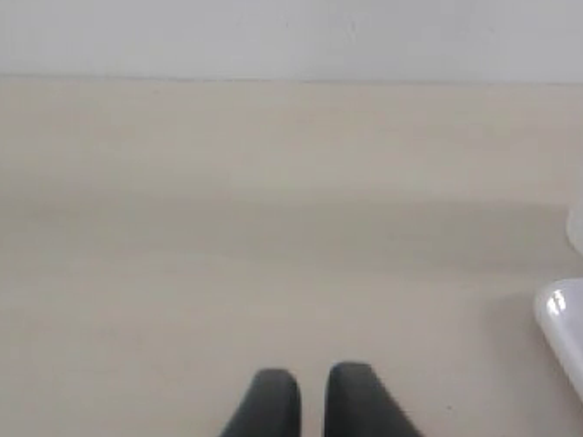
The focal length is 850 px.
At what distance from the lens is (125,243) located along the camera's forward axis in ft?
1.524

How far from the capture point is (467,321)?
0.418m

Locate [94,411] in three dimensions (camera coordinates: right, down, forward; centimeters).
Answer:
(-8.1, 8.0, 35.4)

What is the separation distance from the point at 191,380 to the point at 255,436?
285mm

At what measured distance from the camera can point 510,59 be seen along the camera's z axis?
692 millimetres

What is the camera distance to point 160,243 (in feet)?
1.529

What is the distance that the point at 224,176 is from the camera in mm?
537

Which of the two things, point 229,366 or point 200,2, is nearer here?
point 229,366

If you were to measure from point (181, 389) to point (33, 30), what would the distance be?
37.4 centimetres

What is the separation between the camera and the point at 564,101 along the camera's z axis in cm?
67.7

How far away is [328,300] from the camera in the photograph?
0.428 m

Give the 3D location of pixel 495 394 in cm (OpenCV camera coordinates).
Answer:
(9.0, 7.8, 37.3)

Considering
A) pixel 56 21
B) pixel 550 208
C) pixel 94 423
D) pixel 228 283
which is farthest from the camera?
pixel 56 21

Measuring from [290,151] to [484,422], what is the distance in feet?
0.870

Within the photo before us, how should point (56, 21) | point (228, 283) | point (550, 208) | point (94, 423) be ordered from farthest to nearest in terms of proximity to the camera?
point (56, 21)
point (550, 208)
point (228, 283)
point (94, 423)

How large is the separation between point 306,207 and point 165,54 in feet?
0.714

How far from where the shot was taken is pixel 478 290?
1.450 feet

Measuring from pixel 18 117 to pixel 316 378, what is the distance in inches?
12.89

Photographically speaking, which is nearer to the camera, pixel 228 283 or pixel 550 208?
pixel 228 283

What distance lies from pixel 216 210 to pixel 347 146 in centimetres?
12.6

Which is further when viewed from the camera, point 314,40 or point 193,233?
point 314,40

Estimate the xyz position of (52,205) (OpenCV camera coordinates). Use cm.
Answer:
(-13.7, -0.7, 49.5)

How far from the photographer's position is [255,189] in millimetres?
524
